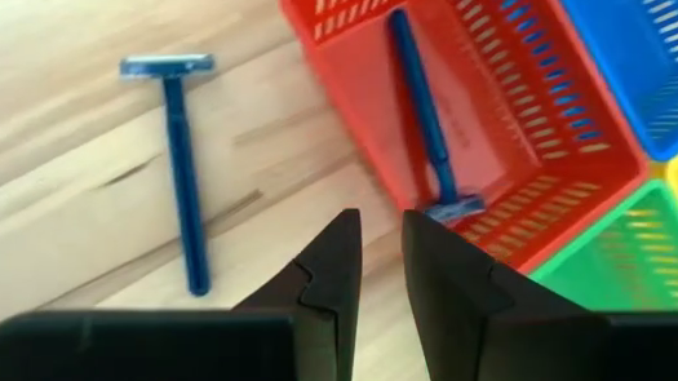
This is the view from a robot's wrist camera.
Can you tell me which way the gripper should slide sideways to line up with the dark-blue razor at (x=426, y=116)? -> Right
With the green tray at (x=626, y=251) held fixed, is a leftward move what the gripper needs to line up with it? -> No
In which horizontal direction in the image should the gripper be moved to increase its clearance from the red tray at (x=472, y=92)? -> Left
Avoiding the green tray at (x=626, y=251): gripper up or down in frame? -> Up
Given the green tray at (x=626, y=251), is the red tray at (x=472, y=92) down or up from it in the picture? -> Up
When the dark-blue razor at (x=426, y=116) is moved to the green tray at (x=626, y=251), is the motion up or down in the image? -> Down
